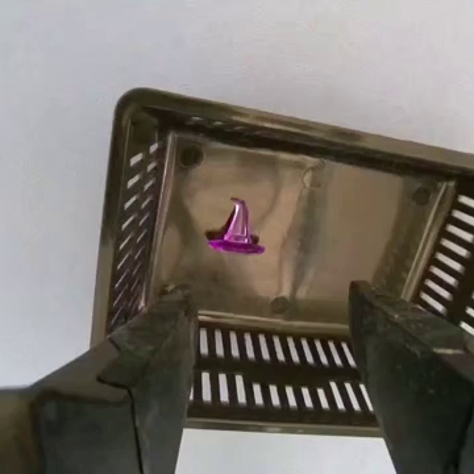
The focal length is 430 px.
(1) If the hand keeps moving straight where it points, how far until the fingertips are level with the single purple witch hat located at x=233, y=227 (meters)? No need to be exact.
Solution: Looks like 0.07 meters.
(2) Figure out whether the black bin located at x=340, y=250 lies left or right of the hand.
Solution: Right, I think.
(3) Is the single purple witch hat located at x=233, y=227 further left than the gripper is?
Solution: yes
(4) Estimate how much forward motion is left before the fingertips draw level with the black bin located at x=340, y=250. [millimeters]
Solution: Roughly 80 millimeters ahead of the tips.
